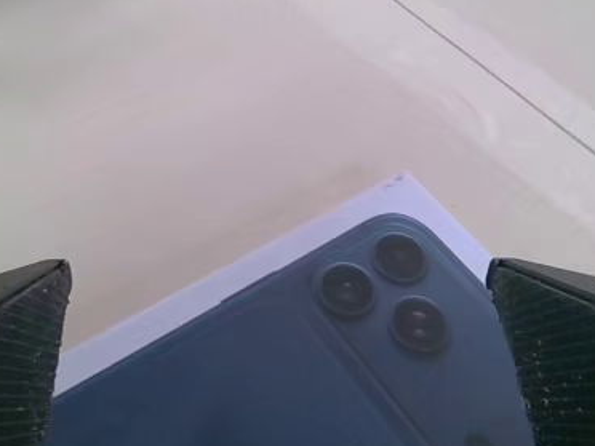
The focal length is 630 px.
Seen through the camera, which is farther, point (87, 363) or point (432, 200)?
point (432, 200)

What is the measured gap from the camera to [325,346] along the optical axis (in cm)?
16.8

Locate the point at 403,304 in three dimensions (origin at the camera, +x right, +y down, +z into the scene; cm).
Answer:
(2.9, 2.3, 17.8)

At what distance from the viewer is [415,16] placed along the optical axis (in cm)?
29.5

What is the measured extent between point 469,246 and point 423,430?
0.071 meters

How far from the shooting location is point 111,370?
0.155 meters

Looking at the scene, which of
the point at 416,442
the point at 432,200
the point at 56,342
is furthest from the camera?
the point at 432,200

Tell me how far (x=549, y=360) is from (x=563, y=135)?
0.629 feet

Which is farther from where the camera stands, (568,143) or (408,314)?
(568,143)

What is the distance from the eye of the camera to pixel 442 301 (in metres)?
0.178

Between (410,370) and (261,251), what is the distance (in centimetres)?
6.2

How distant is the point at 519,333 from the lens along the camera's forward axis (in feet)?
0.320

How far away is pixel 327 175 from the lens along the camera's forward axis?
0.227m

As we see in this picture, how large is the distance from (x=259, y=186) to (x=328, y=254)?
4.6 cm

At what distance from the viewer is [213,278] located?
0.194 meters

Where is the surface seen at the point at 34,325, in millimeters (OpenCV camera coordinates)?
(-36, 14, 82)

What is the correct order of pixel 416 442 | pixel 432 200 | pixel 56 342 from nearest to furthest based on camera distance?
pixel 56 342 < pixel 416 442 < pixel 432 200

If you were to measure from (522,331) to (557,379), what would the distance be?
0.011 metres

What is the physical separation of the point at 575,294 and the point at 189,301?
12.5cm

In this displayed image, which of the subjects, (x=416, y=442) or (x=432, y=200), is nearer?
(x=416, y=442)

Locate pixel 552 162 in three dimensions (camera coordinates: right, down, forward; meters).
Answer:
(0.095, -0.023, 0.248)

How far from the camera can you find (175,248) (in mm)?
198

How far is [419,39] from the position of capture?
0.285m
